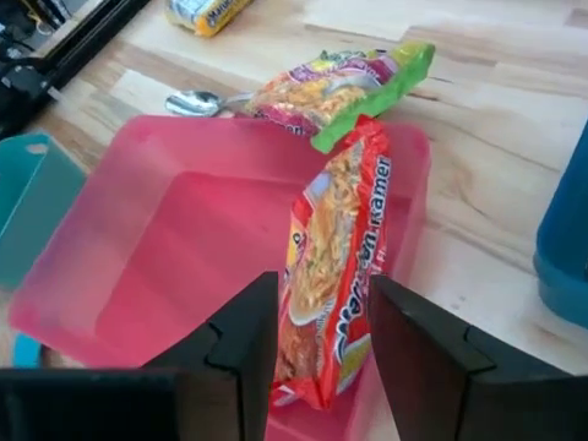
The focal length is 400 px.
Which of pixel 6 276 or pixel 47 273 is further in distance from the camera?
pixel 6 276

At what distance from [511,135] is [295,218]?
165 mm

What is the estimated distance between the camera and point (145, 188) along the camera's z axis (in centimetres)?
36.3

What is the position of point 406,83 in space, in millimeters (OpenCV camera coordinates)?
(74, -90, 264)

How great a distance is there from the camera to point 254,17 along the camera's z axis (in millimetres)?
472

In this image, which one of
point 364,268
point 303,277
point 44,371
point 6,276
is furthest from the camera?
point 6,276

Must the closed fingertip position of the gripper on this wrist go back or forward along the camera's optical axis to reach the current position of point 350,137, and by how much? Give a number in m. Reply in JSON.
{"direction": "forward", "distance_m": 0.101}

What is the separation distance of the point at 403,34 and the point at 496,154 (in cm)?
15.9

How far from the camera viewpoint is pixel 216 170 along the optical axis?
0.363 metres

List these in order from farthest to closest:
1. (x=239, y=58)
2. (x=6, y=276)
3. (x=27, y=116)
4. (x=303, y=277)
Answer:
(x=27, y=116)
(x=239, y=58)
(x=6, y=276)
(x=303, y=277)

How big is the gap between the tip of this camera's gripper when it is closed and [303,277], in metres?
0.083

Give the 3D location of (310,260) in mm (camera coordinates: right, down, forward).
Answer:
(8, 20, 197)

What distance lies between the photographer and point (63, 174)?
0.393m

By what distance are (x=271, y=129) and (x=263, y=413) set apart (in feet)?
0.753

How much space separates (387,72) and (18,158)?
0.397m

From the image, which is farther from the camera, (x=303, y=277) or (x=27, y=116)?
(x=27, y=116)

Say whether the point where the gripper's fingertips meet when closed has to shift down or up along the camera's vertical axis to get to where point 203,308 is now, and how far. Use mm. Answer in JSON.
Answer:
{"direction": "down", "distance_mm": 47}

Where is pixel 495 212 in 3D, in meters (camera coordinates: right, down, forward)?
(0.129, -0.005, 0.257)

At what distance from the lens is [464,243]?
0.255 m

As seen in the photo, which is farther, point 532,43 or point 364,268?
point 532,43

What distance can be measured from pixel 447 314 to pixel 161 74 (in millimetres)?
493

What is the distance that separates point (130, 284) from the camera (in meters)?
0.336

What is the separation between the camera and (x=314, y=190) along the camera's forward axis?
0.755ft

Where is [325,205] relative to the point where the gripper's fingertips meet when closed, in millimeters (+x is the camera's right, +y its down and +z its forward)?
(7, -27, 90)

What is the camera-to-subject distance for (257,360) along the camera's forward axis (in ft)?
0.239

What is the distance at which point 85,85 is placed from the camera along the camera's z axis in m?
0.546
